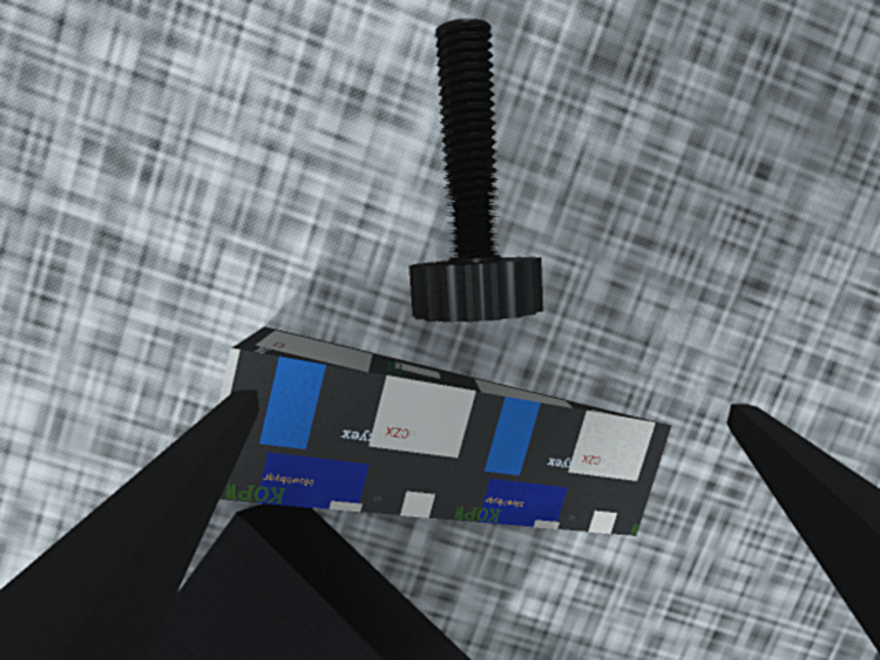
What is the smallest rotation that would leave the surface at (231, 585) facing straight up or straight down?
~24°
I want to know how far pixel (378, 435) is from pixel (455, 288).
~4.8 cm
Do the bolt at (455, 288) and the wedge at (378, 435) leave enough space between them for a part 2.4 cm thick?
nope
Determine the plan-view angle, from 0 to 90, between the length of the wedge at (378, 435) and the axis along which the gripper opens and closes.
~13°
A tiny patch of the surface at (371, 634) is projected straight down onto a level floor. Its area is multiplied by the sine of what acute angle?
~0°
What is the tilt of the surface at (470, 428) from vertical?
~74°
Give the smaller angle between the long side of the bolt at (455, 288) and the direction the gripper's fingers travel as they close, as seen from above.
~85°
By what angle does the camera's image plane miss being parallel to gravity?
~81°
